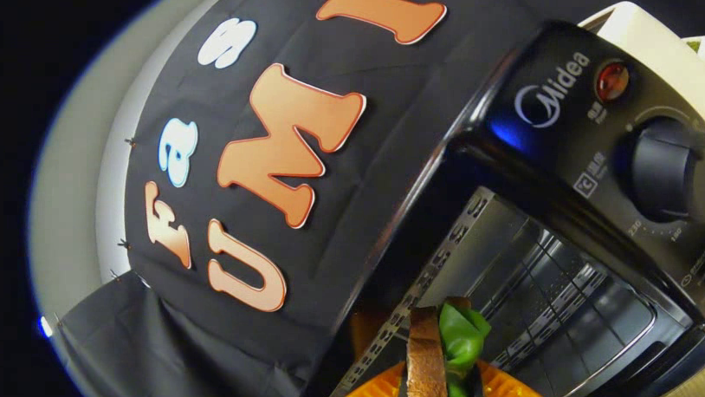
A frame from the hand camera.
Is pixel (254,85) nearer the camera than the sandwich at (427,374), or is it the reverse?
Answer:
The sandwich at (427,374).
Is pixel (316,323) nearer the camera than pixel (358,211), or is it the reverse?
Answer:
Pixel (358,211).
Is pixel (371,66) nearer the camera than pixel (316,159), or is it the reverse?
Answer:
Pixel (371,66).
What's the depth to pixel (363,52)?
Answer:
About 51.9 cm.
